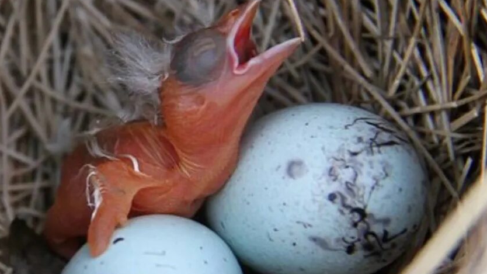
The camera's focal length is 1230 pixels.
What distance is the newly hatched chick from the camera at? (Unit: millimetres) Tell me briefly. Answer: 136 millimeters, roughly.
Are the camera and the speckled egg at 320,194 more than 240 millimeters apart? Answer: No.
Can you measure the speckled egg at 320,194 to the newly hatched chick at 171,142? (Unit: millimetres) Tell me briefly. Answer: Just about 20 millimeters.
How far into the scene is the spot at 243,251, counting from the camera? (Unit: millimetres) Tell me briefly. Answer: Roughly 131 millimeters from the viewpoint.
What's the camera's distance to the spot at 130,250? (Unit: millimetres) Answer in a sentence. Answer: It's about 124 millimeters away.
camera to the spot at 342,35 distance pls
(Unit: millimetres) Tell me briefly. Answer: Approximately 140 millimeters.
